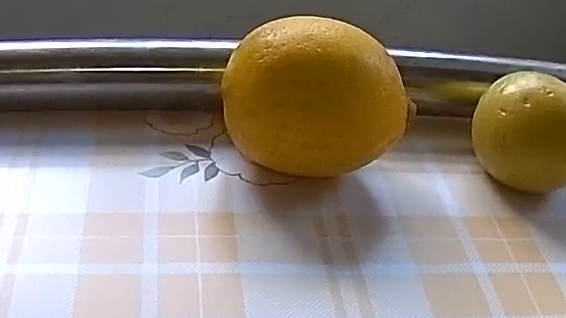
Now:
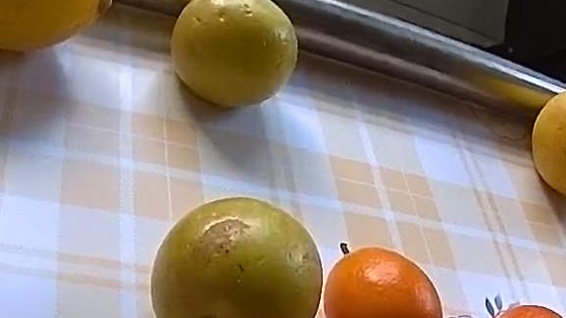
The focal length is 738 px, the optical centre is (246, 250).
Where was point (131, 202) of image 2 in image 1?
[499, 304]
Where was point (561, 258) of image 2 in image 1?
out of view
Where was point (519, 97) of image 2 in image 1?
out of view
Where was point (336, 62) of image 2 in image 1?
out of view
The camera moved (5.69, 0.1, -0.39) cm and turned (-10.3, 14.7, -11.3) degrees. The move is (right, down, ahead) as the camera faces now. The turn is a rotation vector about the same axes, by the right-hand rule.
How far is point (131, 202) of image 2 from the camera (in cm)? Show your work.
Same point in image 1: (499, 304)
Lens distortion: too large to triangulate
Estimated depth ≈ 23.7 cm
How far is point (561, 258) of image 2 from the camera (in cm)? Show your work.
Same point in image 1: out of view, so can't triangulate
Estimated depth ≈ 31.9 cm
